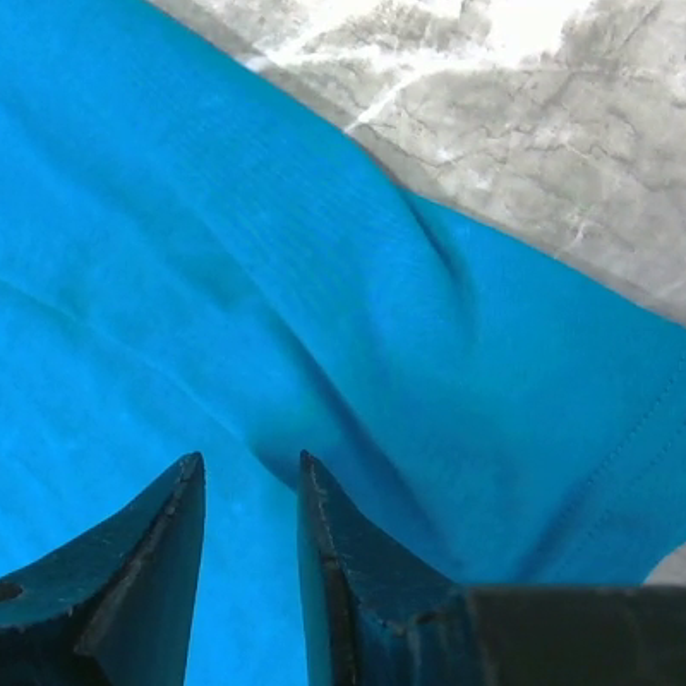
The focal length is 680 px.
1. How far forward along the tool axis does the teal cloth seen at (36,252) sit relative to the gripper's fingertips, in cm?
About 5.2 cm
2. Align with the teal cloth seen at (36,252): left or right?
Left
